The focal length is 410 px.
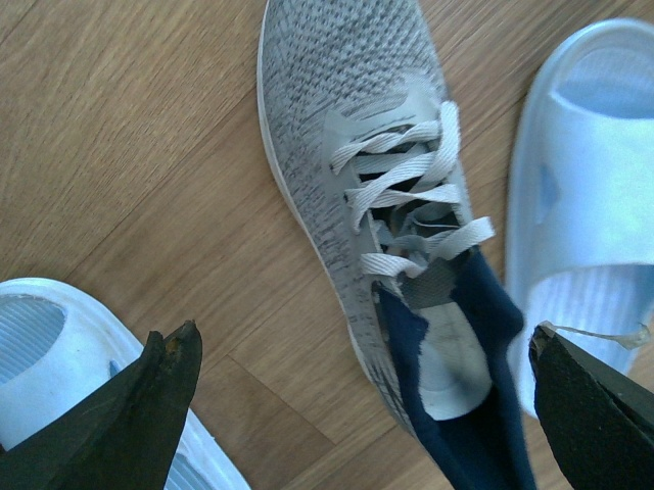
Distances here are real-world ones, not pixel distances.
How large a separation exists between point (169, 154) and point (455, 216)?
0.161 m

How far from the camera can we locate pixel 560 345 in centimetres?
8.8

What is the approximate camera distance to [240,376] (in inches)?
10.59

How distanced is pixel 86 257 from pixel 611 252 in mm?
284

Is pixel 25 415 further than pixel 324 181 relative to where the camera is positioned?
Yes

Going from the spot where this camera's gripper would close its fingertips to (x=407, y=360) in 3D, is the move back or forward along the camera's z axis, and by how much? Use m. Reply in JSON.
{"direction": "forward", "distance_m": 0.043}

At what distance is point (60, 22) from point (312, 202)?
16.2 centimetres

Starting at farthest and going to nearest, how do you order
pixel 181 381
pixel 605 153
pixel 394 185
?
pixel 605 153 → pixel 394 185 → pixel 181 381

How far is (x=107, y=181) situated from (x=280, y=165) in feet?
0.347

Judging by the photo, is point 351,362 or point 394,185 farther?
point 351,362

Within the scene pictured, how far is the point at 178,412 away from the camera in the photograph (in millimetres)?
87

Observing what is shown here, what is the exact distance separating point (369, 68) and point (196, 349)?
0.412ft

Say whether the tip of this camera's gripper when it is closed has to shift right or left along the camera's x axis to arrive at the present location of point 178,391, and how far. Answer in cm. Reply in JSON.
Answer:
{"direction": "left", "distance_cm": 4.0}

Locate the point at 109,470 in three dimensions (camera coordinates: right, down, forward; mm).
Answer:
(-34, 35, 64)

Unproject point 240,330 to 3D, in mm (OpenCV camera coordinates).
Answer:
(-55, 51, 260)

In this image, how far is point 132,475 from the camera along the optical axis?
0.071 metres

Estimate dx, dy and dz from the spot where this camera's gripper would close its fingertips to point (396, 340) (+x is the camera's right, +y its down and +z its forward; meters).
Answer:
(0.016, 0.011, 0.044)

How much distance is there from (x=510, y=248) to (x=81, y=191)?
0.253m

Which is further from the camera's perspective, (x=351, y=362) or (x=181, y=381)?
(x=351, y=362)

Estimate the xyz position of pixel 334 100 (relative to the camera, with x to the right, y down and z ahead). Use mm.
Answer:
(3, -61, 166)

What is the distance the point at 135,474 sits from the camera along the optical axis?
7.2 cm

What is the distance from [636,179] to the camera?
19.1cm

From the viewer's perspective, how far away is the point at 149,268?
0.808ft

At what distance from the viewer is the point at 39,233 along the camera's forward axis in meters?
0.238

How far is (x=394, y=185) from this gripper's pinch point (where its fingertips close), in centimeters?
7.1

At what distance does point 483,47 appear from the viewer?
0.724ft

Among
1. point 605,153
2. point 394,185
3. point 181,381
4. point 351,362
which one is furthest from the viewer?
point 351,362
